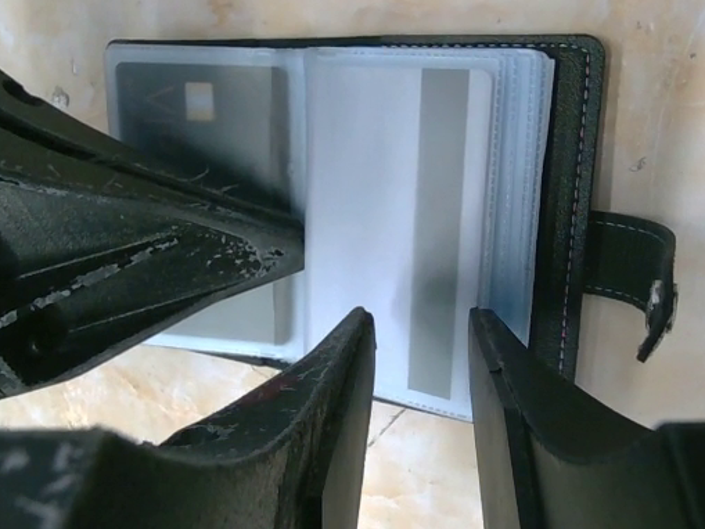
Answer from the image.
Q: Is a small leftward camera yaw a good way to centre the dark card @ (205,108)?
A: yes
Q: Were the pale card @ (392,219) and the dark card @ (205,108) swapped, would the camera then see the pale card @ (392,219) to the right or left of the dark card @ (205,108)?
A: left
